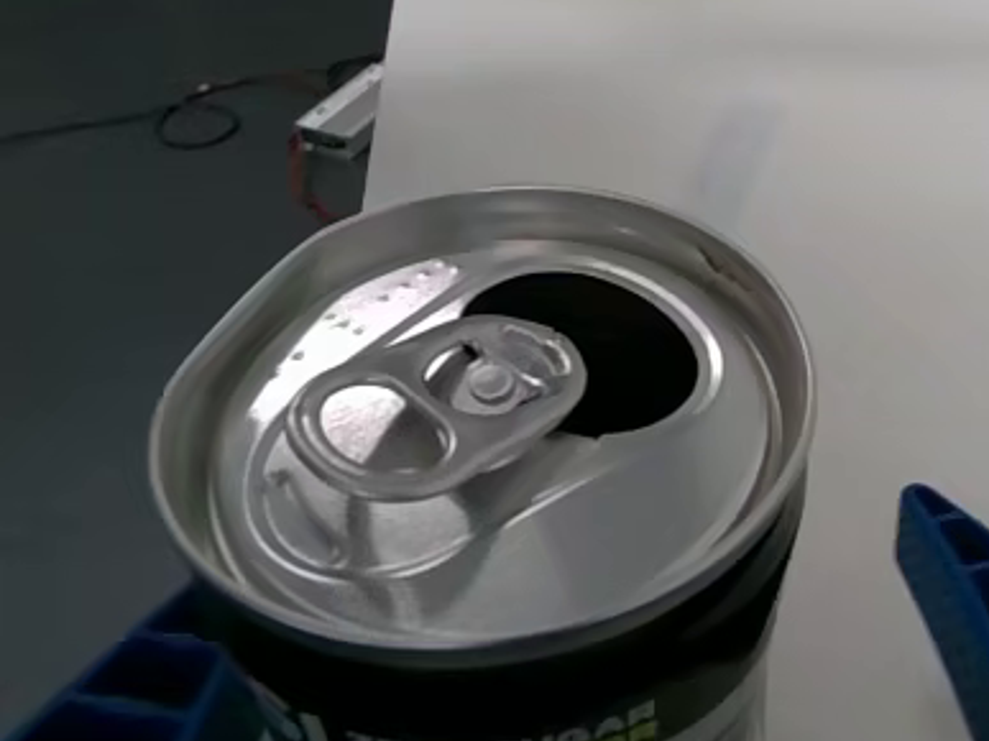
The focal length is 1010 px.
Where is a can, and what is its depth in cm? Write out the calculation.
Location: (509, 558)
Endpoints: (213, 619), (773, 619)
Size in pixels = 773 - 213 = 560 px
Actual size ≈ 4.0 cm
Depth = focal length × actual size / size in pixels = 1010 × 4.0 / 560 = 7.2 cm
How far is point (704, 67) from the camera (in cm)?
35.5
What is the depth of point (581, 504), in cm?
7.1
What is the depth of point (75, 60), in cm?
234.7
